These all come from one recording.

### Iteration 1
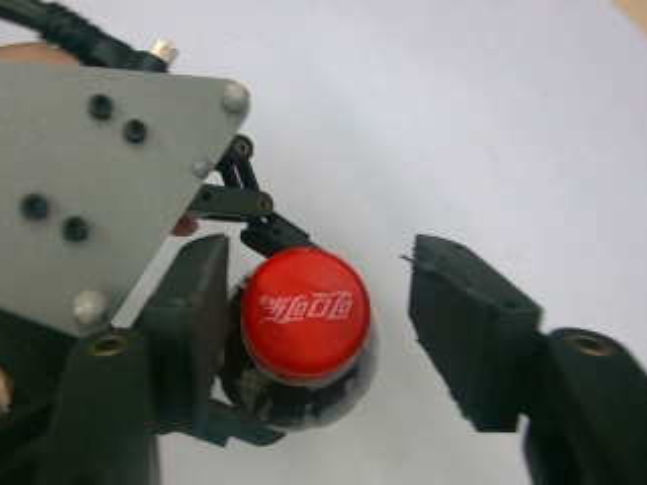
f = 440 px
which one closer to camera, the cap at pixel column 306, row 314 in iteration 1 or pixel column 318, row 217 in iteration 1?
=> the cap at pixel column 306, row 314 in iteration 1

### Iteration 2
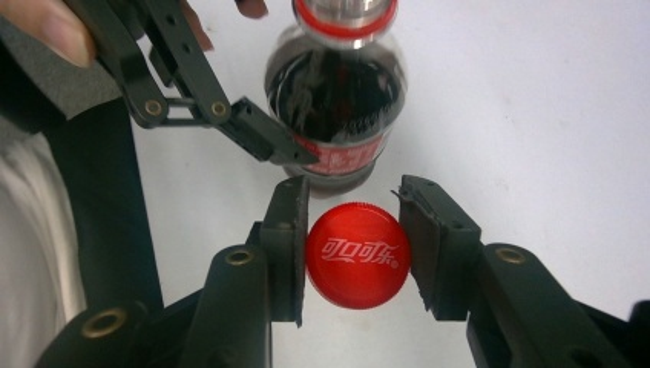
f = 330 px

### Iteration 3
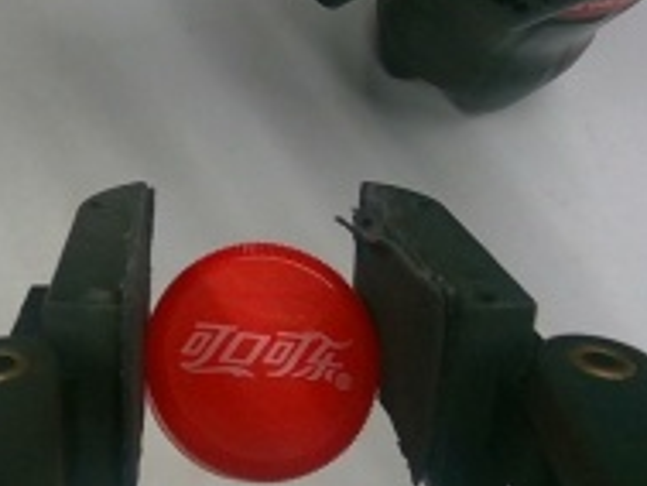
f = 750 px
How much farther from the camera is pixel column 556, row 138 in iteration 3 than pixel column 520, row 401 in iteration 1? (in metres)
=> 0.147 m
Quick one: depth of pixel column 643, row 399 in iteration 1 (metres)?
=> 0.075 m
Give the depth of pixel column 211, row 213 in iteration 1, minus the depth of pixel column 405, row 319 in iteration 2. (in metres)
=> -0.084 m
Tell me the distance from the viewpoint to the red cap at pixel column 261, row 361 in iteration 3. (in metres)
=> 0.079 m
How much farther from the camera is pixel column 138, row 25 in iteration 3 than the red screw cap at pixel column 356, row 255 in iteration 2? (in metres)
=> 0.154 m
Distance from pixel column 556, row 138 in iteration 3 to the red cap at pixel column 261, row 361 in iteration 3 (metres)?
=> 0.188 m
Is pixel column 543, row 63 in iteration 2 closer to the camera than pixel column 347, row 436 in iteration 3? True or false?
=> false
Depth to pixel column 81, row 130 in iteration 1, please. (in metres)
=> 0.061 m
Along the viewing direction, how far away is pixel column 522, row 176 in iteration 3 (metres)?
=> 0.240 m
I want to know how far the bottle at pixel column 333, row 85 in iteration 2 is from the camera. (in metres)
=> 0.119 m
